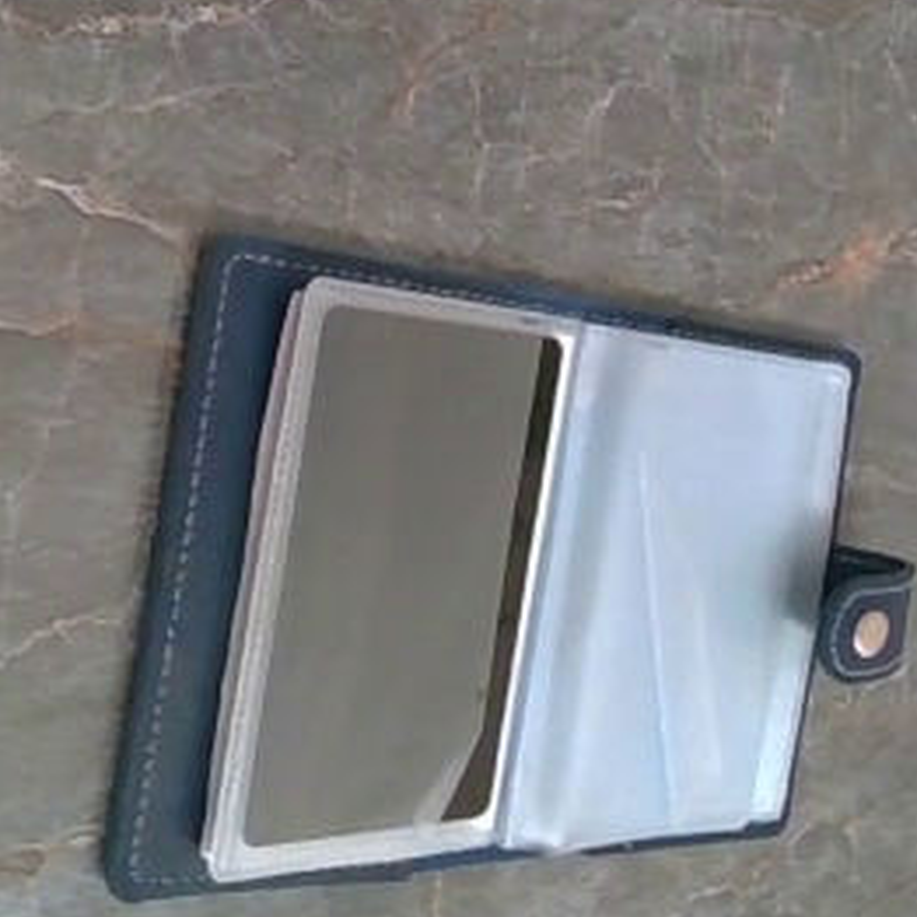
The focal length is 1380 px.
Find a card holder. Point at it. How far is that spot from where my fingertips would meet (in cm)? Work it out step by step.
Where the fingertips would meet: pixel (273, 824), depth: about 9.4 cm
Card holder: pixel (642, 677), depth: about 25.5 cm
Forward = object depth - fingertip depth = 25.5 - 9.4 = 16.1 cm
Right of the fingertips: about 7.1 cm
Down from the fingertips: about 3.3 cm
Distance = sqrt(forward^2 + right^2 + down^2) = sqrt(16.1^2 + 7.1^2 + 3.3^2) = 17.9 cm
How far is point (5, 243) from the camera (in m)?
0.196
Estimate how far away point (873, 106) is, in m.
0.291
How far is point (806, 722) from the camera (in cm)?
29.9
